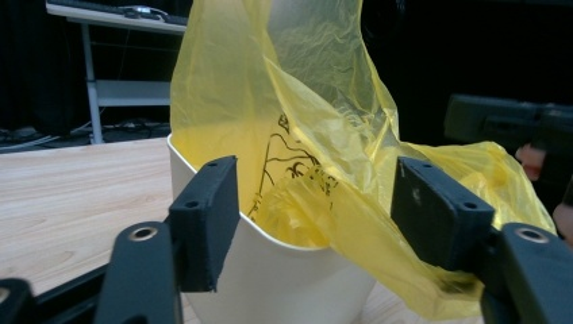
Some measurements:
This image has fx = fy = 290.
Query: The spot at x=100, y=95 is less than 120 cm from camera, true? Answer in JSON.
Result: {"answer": false}
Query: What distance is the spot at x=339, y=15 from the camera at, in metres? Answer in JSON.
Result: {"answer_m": 0.188}
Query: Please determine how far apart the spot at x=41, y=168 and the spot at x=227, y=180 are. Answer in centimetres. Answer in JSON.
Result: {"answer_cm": 42.8}
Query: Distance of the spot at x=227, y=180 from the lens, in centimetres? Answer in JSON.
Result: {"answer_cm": 9.3}
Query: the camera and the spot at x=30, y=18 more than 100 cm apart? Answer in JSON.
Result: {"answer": true}
